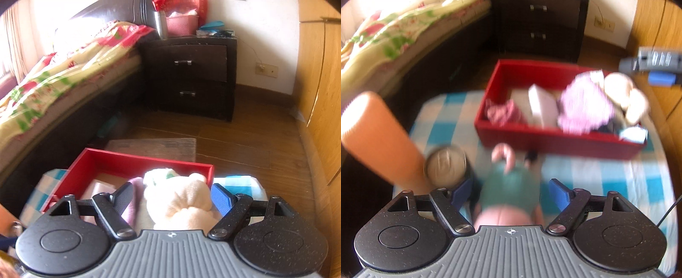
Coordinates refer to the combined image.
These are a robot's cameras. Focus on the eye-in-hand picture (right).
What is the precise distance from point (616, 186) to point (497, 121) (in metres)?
0.230

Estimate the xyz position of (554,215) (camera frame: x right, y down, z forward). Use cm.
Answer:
(6.5, 10.6, 21.5)

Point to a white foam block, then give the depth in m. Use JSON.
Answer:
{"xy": [541, 105], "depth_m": 0.269}

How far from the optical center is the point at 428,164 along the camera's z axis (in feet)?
0.546

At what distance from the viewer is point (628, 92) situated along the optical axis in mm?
203

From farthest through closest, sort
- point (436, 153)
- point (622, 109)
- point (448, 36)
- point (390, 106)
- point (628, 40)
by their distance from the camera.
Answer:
point (628, 40) > point (448, 36) > point (390, 106) > point (622, 109) > point (436, 153)

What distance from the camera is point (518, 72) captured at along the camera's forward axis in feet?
1.078

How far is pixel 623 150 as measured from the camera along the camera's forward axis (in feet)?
0.711

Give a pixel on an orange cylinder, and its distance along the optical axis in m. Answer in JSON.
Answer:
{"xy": [377, 137], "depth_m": 0.102}

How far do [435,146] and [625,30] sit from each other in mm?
1465

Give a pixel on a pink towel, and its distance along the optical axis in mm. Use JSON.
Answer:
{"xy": [586, 107], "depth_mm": 237}

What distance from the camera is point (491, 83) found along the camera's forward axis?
274mm

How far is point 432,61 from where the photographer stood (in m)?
0.450

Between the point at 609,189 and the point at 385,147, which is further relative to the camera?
the point at 609,189

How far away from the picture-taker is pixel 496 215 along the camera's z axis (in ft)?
0.467

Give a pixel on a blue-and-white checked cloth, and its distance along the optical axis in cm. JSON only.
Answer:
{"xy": [596, 177], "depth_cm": 24.0}

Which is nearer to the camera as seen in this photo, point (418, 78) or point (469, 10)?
point (418, 78)

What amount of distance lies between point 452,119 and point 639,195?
0.403 m

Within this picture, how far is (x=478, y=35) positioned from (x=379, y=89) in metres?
0.594

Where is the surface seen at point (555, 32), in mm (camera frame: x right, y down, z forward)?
(264, -652, 738)

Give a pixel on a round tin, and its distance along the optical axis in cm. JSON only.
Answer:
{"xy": [445, 165], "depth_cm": 16.5}

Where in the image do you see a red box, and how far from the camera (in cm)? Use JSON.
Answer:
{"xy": [554, 137], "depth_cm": 21.8}

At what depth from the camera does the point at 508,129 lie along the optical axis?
22.1 centimetres
